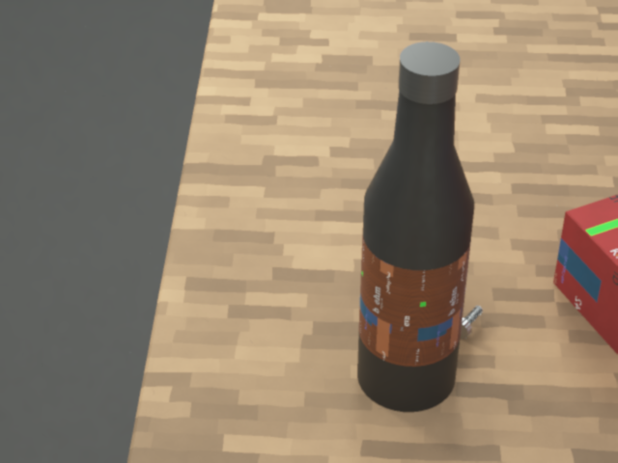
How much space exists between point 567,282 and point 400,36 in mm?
321

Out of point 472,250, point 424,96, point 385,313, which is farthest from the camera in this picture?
point 472,250

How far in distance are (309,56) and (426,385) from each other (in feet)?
1.251

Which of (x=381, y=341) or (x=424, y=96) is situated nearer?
(x=424, y=96)

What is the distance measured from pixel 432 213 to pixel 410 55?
3.38 inches

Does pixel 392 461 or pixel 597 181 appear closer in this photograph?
pixel 392 461

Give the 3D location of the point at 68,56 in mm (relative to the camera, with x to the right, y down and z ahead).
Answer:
(-465, -338, 2581)

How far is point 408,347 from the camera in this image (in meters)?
0.756

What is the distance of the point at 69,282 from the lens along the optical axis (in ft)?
6.909

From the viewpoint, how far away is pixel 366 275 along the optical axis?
744 millimetres

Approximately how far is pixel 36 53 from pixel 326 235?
179.6 cm

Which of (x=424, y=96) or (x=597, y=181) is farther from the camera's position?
(x=597, y=181)

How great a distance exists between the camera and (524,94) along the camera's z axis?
103.7 cm

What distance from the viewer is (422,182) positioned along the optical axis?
0.690 metres

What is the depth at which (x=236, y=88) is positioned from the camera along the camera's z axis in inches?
41.00

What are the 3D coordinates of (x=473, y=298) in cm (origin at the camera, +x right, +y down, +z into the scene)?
(10.7, 4.3, 86.6)

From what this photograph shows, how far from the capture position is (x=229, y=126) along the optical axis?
1.004m

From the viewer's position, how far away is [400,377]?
77.4 cm

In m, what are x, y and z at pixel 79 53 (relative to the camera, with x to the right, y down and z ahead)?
(-0.444, -0.345, 2.589)

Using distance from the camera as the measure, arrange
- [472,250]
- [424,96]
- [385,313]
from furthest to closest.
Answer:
[472,250] → [385,313] → [424,96]

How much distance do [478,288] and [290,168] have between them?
17.7 cm

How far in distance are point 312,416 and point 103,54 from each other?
1895 millimetres

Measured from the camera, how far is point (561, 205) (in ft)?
3.070
